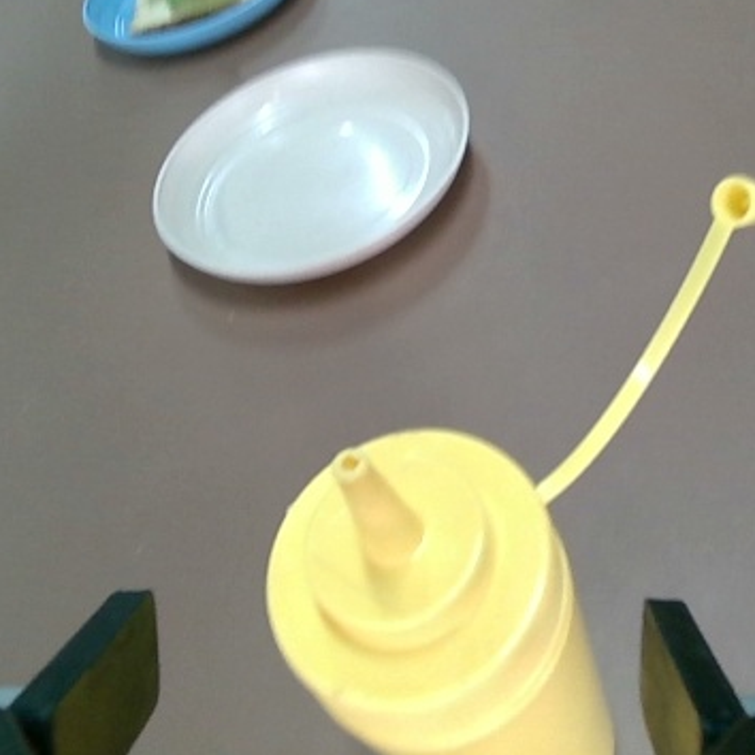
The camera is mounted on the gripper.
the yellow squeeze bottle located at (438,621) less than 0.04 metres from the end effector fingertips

Yes.

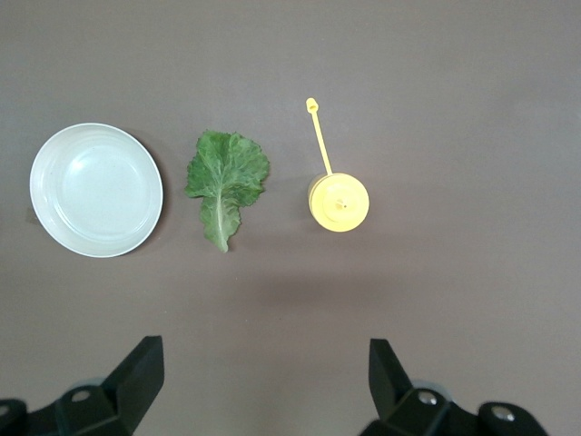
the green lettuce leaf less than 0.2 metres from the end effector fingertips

No.

